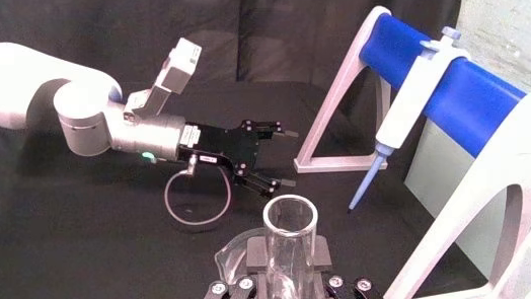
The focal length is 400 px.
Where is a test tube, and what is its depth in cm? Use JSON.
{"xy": [290, 214], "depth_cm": 16.3}
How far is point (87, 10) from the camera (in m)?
0.795
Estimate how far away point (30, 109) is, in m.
0.467
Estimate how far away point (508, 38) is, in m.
0.789
